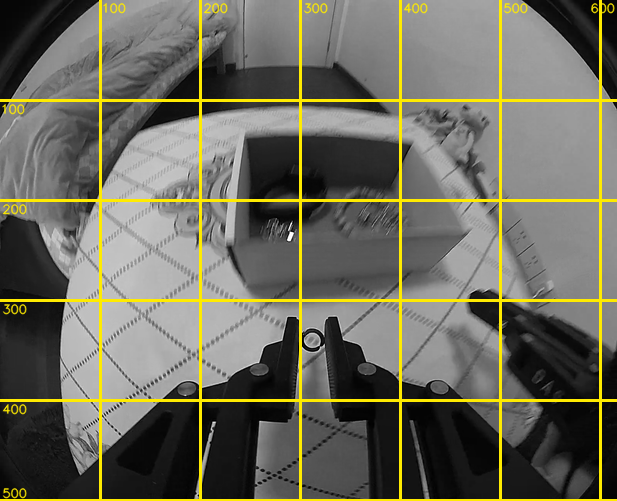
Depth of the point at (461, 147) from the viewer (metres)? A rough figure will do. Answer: 0.60
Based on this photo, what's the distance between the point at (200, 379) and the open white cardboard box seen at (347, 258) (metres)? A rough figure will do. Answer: 0.15
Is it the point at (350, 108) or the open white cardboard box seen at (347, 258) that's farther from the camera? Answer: point at (350, 108)
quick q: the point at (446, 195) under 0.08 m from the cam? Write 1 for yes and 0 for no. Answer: 0
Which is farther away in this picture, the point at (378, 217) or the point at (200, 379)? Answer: point at (378, 217)
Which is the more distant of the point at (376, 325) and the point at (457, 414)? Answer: point at (376, 325)
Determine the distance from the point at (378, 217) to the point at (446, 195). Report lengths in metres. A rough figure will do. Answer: 0.08
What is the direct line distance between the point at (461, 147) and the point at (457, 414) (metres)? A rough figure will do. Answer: 0.84
